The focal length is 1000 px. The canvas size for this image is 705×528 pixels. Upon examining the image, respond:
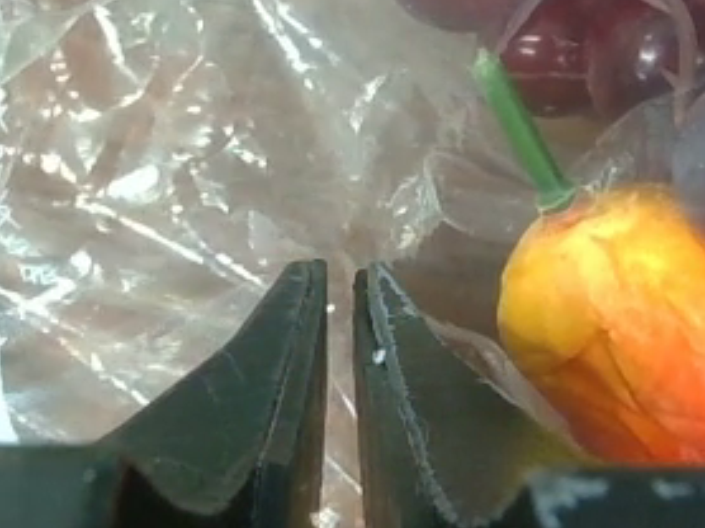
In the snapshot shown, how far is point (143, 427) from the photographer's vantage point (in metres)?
0.09

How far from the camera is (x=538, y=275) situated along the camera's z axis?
0.11m

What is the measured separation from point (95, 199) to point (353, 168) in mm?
45

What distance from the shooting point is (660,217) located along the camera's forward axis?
0.344 feet

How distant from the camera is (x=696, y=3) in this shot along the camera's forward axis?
0.10 meters

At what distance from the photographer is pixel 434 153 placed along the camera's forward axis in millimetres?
156

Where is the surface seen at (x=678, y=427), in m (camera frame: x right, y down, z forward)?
(0.033, 0.017, 0.105)

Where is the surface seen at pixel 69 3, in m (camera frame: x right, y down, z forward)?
(-0.047, -0.043, 0.161)

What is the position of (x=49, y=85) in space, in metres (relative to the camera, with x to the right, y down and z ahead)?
(-0.051, -0.030, 0.164)

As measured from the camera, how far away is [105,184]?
16.7 cm

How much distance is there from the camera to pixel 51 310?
17.2 centimetres

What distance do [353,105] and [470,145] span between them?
0.02m

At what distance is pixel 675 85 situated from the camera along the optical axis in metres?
0.10

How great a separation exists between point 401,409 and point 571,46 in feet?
0.15

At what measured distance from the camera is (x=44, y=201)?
0.17 meters

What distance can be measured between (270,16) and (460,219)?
4.4cm

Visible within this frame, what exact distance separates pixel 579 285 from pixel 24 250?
0.337 feet
